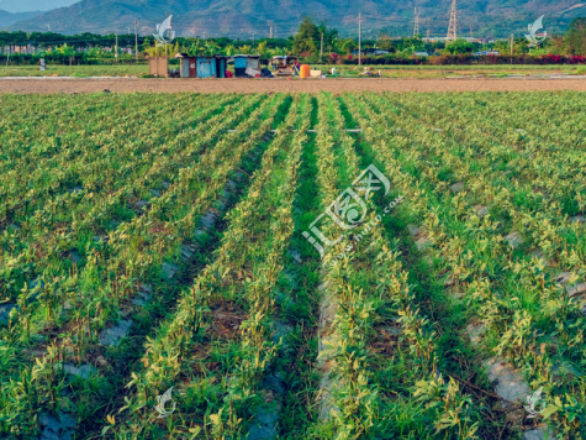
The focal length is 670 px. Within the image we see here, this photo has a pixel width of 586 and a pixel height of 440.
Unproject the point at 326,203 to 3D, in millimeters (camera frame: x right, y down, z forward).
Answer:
(550, -271, 10844)

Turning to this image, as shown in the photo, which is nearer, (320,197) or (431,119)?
(320,197)

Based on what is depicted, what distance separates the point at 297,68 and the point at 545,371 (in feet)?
203

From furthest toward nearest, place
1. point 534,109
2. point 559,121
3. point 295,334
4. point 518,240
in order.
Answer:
point 534,109 > point 559,121 > point 518,240 > point 295,334

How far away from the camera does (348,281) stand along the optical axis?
7.19 metres

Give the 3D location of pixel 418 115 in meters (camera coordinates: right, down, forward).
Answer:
(4.41, -3.65, 23.13)

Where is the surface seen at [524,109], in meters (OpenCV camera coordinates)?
(8.63, -4.11, 24.24)

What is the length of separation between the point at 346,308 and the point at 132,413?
244 centimetres

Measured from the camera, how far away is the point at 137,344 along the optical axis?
20.2 ft

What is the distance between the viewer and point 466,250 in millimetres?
7497

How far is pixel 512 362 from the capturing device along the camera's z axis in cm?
535

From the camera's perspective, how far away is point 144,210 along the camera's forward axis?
10.7 metres

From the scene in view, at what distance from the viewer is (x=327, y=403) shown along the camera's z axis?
5.08 m

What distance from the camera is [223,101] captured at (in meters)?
30.9

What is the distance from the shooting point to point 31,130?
19417mm

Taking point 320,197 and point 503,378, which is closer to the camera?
point 503,378

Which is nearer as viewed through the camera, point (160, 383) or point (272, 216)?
point (160, 383)

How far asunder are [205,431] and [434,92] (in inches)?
1327

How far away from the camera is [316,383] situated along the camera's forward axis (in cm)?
546

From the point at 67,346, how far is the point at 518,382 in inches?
146

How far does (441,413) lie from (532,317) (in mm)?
1655

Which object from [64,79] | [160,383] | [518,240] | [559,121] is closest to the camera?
[160,383]

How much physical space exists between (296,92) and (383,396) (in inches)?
1402
